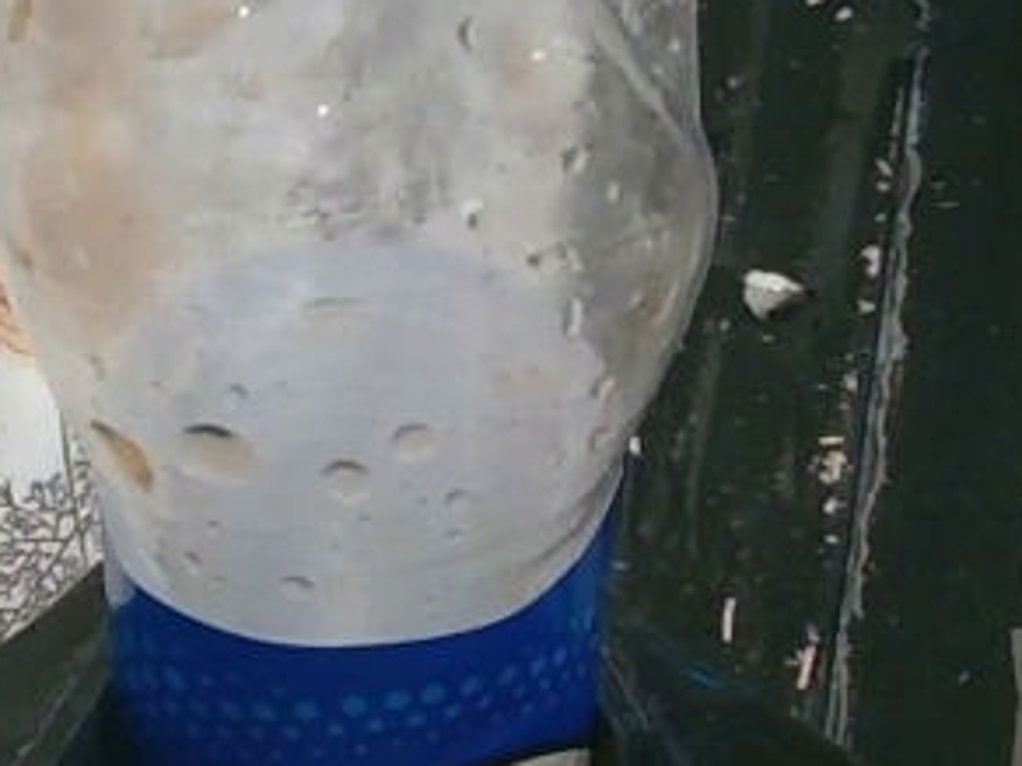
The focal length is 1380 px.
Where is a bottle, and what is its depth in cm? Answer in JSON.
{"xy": [323, 40], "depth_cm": 7.0}
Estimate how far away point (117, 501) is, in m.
0.086
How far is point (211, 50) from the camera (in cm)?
7.1
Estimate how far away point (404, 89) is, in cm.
7.0
